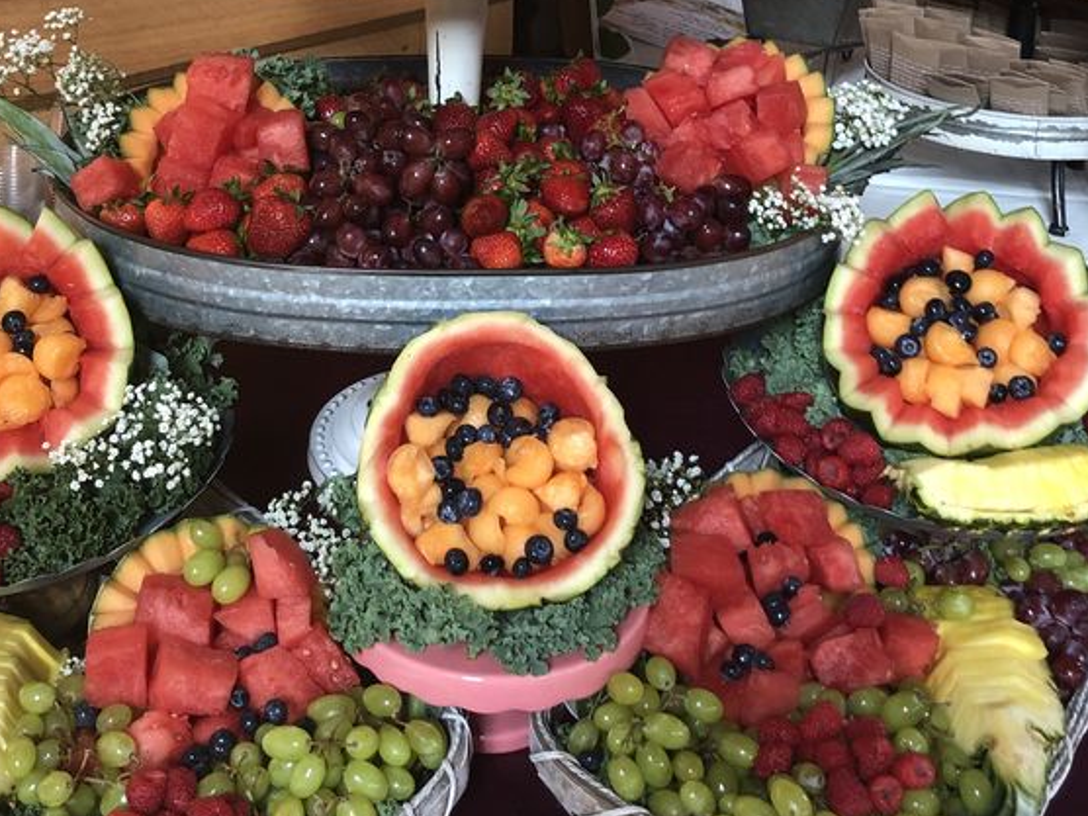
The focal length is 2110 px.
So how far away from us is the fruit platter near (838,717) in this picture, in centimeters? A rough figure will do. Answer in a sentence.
From the viewpoint of this photo, the fruit platter near (838,717) is 124 centimeters away.
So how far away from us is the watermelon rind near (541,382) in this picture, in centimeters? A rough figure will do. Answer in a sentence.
From the viewpoint of this photo, the watermelon rind near (541,382) is 132 centimeters away.
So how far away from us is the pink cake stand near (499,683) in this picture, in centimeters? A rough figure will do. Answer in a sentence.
From the viewpoint of this photo, the pink cake stand near (499,683) is 122 centimeters away.
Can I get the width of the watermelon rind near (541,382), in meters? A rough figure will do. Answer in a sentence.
The estimated width of the watermelon rind near (541,382) is 0.17 meters.
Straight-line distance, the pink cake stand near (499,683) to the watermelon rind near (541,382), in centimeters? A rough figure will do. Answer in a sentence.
The distance from the pink cake stand near (499,683) to the watermelon rind near (541,382) is 19 centimeters.
